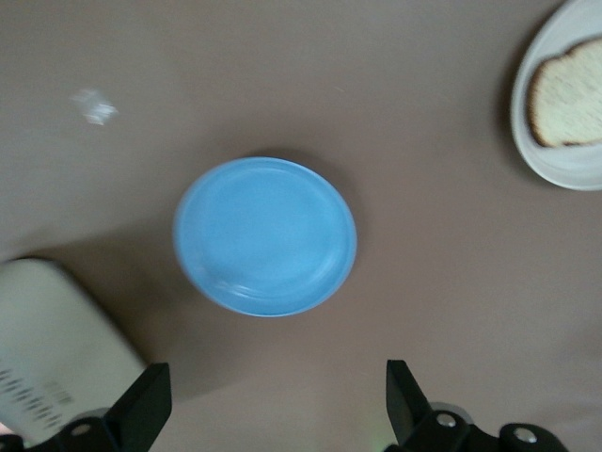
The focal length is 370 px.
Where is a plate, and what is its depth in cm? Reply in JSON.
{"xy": [266, 239], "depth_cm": 42.7}
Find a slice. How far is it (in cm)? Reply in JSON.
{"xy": [565, 89], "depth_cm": 35.5}
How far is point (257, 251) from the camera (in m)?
0.434
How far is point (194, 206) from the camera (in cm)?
40.2
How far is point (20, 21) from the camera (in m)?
0.343
